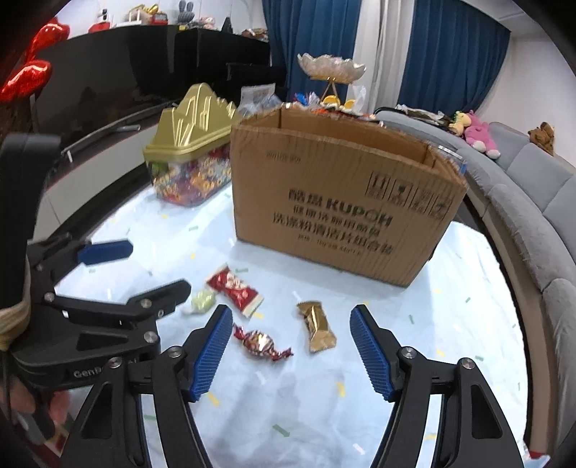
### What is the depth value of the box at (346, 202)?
201 mm.

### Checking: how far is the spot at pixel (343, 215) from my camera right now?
212 mm.

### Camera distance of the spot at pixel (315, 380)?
171 mm.

